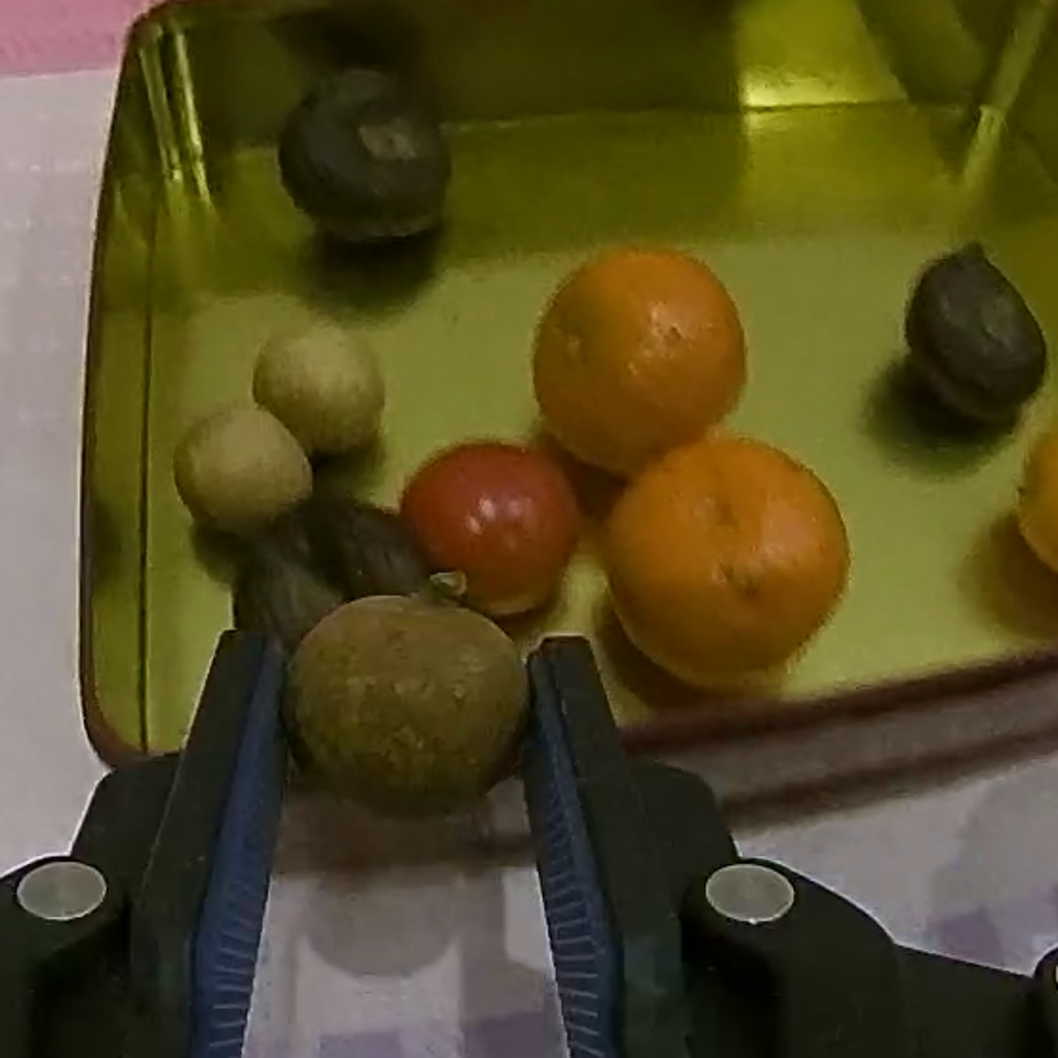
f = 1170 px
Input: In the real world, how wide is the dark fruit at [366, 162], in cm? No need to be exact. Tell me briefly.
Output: 4 cm
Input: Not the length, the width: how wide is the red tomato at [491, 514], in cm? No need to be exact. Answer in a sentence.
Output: It's about 3 cm across.
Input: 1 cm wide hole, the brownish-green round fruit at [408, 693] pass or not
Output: no
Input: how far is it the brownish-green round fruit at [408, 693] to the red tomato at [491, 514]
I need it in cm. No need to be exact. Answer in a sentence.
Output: I'd say 8 cm.
